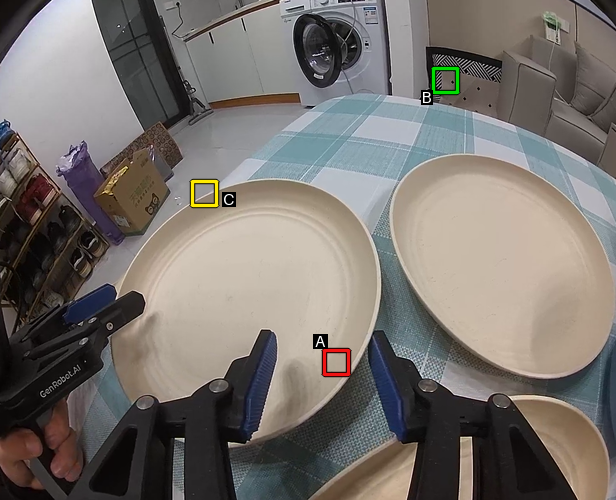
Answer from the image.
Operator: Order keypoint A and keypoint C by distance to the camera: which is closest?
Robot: Keypoint A.
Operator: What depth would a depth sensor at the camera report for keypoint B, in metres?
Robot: Roughly 1.34 m.
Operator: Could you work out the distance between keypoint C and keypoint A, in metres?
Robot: Roughly 1.19 m.
